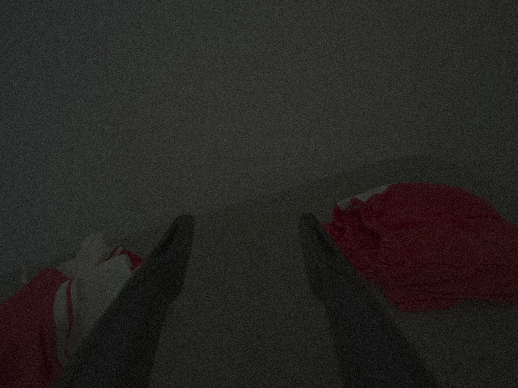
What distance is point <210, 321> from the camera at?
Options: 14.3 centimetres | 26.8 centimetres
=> 26.8 centimetres
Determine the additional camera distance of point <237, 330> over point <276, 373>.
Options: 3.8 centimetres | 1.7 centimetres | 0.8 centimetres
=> 3.8 centimetres
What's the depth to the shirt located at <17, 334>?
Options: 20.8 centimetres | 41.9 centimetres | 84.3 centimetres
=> 20.8 centimetres
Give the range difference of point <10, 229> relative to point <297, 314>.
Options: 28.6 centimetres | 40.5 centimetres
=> 40.5 centimetres
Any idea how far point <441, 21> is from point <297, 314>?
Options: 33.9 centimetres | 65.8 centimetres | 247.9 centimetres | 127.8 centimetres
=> 65.8 centimetres
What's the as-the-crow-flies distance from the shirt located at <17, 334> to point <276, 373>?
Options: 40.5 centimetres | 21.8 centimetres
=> 21.8 centimetres
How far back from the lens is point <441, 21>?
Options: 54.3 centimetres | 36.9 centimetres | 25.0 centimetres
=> 54.3 centimetres
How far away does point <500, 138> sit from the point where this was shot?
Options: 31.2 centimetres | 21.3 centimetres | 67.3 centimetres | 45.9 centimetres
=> 67.3 centimetres
